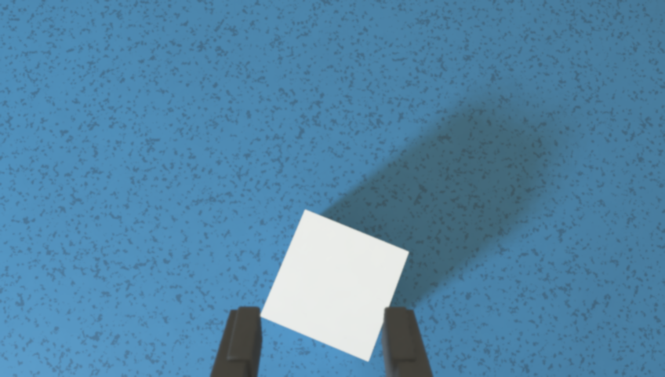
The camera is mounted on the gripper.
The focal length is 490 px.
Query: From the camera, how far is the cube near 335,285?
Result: 20.5 cm.
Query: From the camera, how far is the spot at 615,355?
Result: 25.0 cm.
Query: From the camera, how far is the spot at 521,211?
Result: 26.3 cm.
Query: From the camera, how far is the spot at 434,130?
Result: 27.1 cm.
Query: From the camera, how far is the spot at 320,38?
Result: 28.0 cm.
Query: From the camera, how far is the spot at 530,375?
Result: 24.6 cm.
